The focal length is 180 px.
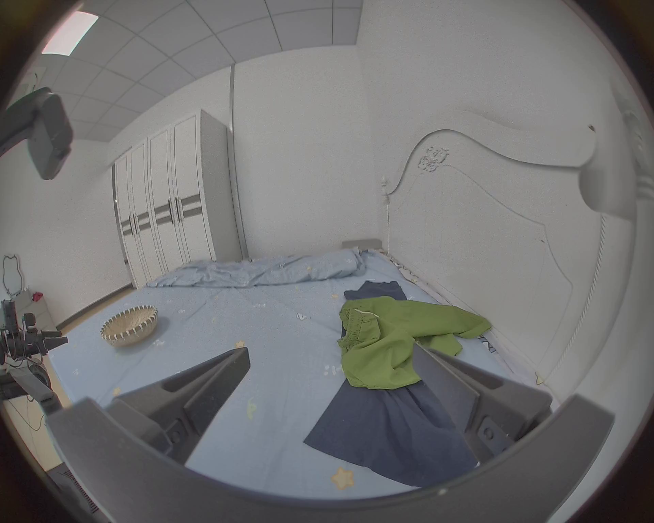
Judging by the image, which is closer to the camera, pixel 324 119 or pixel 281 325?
pixel 281 325

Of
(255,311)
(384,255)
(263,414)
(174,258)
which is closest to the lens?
(263,414)

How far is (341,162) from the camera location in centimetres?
171.5

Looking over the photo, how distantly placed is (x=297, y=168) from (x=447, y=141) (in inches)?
62.38

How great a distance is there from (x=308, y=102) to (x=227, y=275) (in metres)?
1.931

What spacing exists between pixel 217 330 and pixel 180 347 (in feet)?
0.478

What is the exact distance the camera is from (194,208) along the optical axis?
1.361 m

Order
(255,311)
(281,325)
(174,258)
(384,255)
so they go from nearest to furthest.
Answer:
(281,325)
(255,311)
(384,255)
(174,258)

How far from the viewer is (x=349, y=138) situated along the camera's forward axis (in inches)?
64.17

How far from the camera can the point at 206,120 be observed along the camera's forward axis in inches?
47.59

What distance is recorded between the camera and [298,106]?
4.992 ft

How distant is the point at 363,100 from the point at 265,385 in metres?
2.415

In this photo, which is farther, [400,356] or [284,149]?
[284,149]

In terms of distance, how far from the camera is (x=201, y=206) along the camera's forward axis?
135.8 centimetres

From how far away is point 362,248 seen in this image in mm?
1563

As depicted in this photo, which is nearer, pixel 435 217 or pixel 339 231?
pixel 435 217

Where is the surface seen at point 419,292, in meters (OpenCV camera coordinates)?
(0.394, 0.130, 0.682)

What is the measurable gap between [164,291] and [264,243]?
1198 mm

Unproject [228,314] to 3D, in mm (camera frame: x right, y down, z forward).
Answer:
(-398, 216, 649)

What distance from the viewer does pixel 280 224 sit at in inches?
75.19

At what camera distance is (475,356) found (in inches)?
12.85

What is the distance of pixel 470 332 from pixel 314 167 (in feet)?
6.172

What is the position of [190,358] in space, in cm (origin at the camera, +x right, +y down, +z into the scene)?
(-40.7, 29.0, 40.6)
